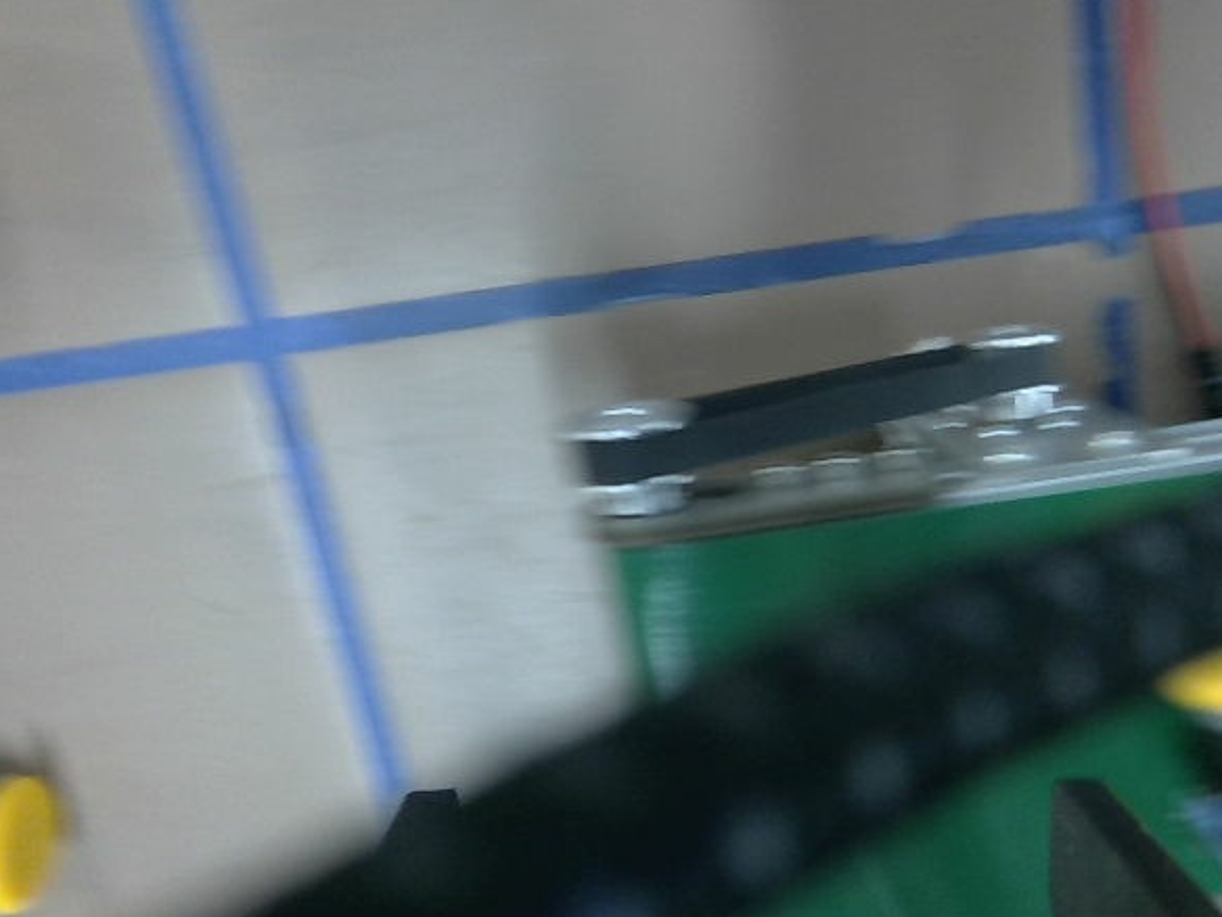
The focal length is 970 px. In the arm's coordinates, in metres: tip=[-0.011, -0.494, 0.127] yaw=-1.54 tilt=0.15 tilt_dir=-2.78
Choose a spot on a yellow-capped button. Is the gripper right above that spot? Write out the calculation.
Yellow-capped button: at (30, 830)
Where the gripper would land: (713, 639)
Error right in the picture ≈ -0.205 m
Error up in the picture ≈ -0.084 m
Picture right, in the arm's axes = (cos(yaw), sin(yaw)) = (cos(-1.54), sin(-1.54)) = (0.031, -1.000)
Picture up, in the arm's axes = (-sin(yaw), cos(yaw)) = (1.000, 0.031)
Move = error right × picture right + error up × picture up = -0.205 × (0.031, -1.000) + (-0.084) × (1.000, 0.031) = (-0.090, 0.202) m
Target = tip + move = (-0.011, -0.494) + (-0.090, 0.202) = (-0.101, -0.292) m
Distance to move = √((-0.090)² + 0.202²) = 0.221 m
Lined up (within 0.02 m)? 0.221 ≥ 0.02, so no
